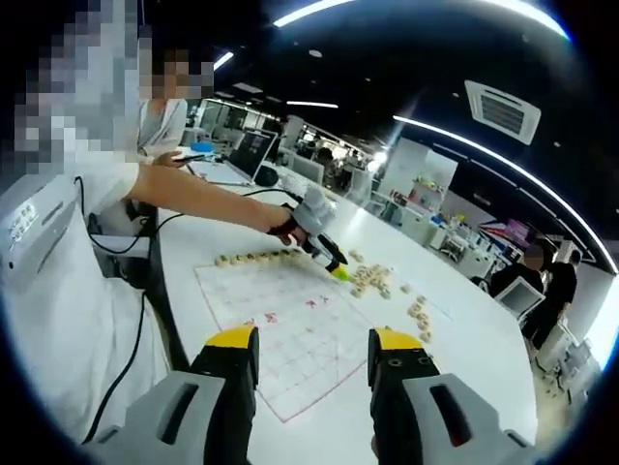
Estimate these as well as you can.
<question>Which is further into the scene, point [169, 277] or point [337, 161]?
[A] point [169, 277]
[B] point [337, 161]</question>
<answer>B</answer>
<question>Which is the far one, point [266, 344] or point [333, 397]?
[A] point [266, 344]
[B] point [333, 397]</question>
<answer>A</answer>
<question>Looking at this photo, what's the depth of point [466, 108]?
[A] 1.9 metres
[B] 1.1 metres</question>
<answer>A</answer>
